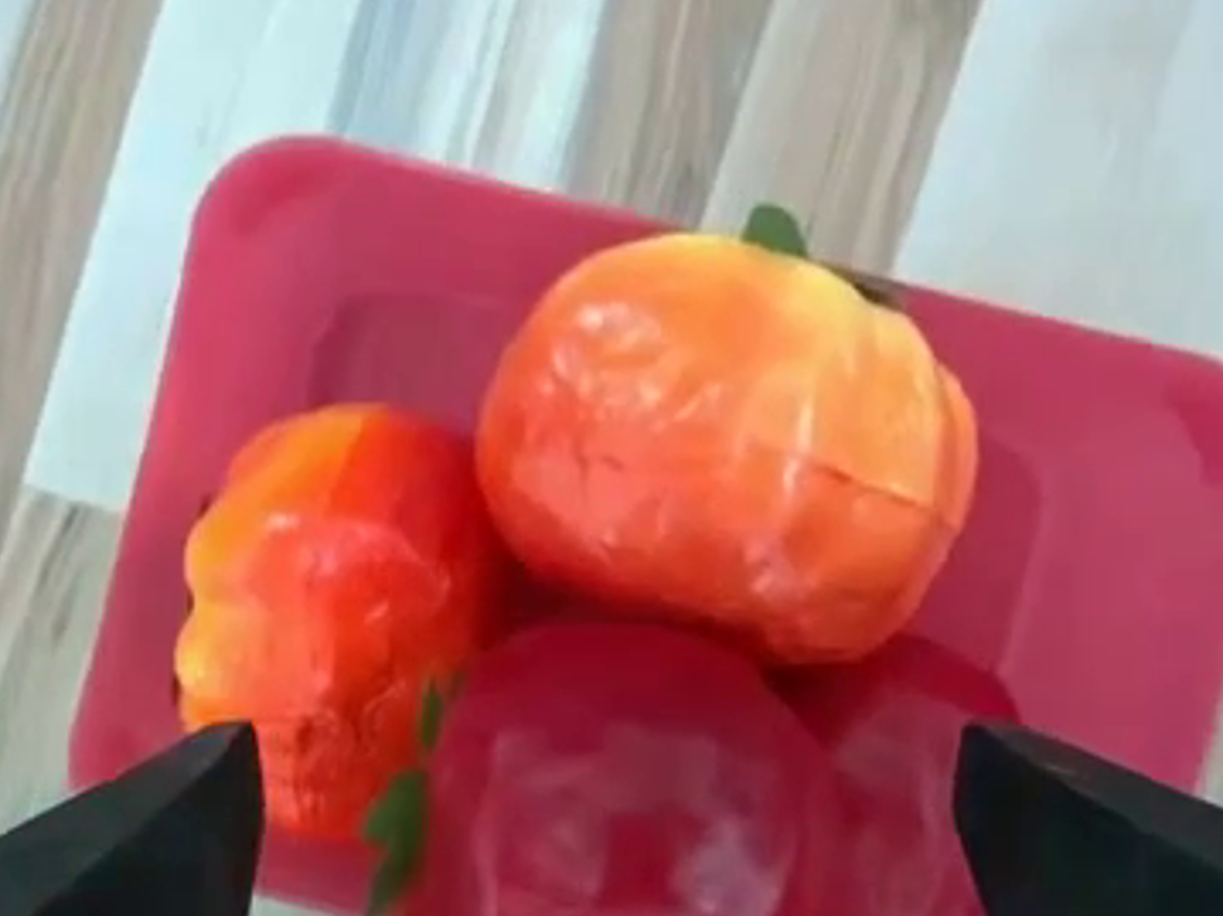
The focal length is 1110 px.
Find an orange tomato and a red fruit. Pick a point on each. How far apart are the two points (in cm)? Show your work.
Orange tomato: pixel (727, 417), depth ≈ 15.5 cm
Red fruit: pixel (614, 897), depth ≈ 13.4 cm
Offset in the image plane ≈ 6.4 cm
Depth offset = 15.5 - 13.4 = 2.1 cm
Straight-line distance = √(offset in the image plane² + depth offset²) = √(6.4² + 2.1²) = 6.7 cm
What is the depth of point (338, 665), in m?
0.176
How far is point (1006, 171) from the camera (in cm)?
24.5
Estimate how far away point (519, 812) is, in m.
0.137
